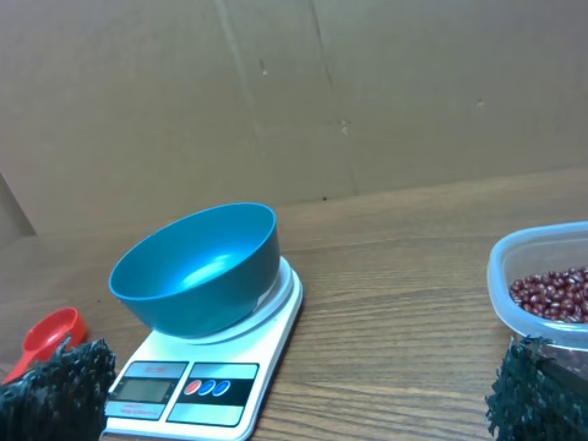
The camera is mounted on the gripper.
Find the true width of the blue bowl. Measure in cm. A rough figure will do.
Around 14 centimeters.
Please report the distance between the lens and the blue bowl. Measure in cm. A rough figure will do.
Around 47 centimeters.
Estimate the camera's range to the red scoop. Measure in cm. A rough figure will do.
Around 49 centimeters.
